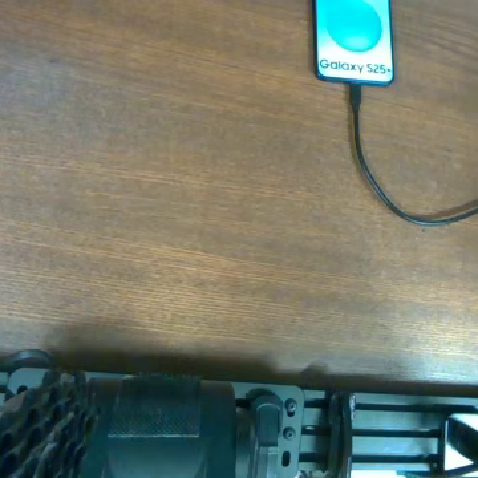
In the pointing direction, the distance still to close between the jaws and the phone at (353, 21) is 0.374 m.
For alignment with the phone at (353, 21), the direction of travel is right.
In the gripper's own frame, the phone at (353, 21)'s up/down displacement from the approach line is 0.079 m up.
